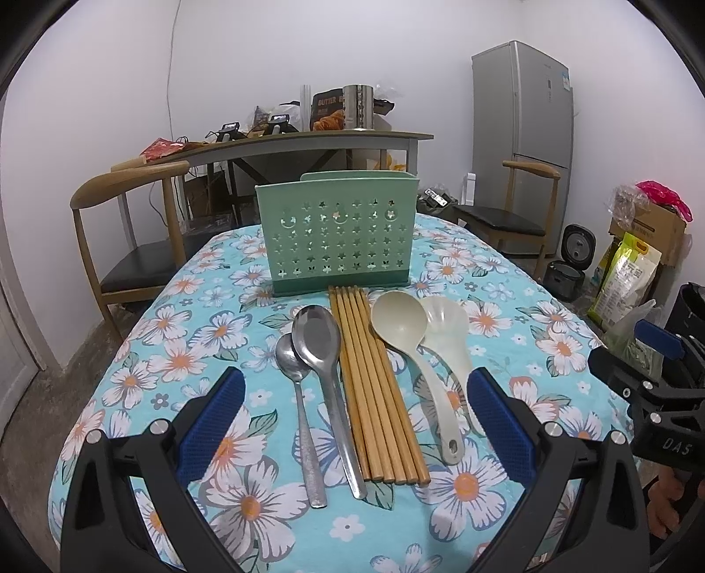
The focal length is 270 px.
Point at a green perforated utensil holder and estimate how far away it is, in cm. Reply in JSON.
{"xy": [329, 231], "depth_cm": 29.2}
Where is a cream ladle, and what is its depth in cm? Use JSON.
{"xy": [400, 321], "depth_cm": 24.8}
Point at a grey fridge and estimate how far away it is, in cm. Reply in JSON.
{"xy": [522, 92], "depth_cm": 110.9}
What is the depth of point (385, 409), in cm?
17.4
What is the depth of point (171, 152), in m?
0.646
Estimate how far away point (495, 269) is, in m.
0.356
